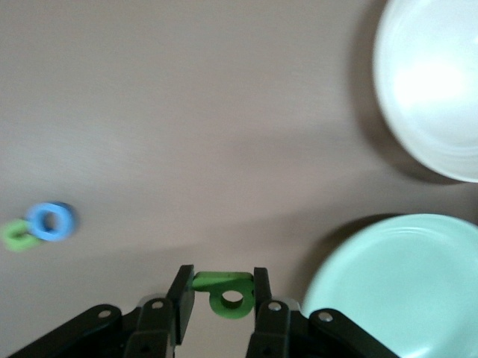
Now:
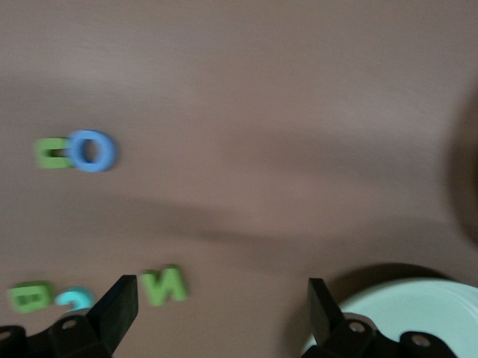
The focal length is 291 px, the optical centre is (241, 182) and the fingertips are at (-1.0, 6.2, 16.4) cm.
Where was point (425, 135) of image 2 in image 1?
[333, 112]
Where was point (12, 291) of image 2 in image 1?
out of view
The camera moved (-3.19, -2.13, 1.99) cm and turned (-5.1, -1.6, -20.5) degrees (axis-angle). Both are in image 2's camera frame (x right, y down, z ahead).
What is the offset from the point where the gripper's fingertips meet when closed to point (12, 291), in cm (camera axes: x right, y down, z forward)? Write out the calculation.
Match in image 1: out of view, so can't triangulate
Estimated depth ≈ 23.9 cm
Right of the camera ≈ -19.0 cm
Down from the camera ≈ 9.1 cm
Offset = (right, down, depth) - fingertips = (-19.0, 9.1, 23.9) - (-1.0, 6.2, 16.4) = (-18.0, 2.9, 7.5) cm
Between the fingers? no
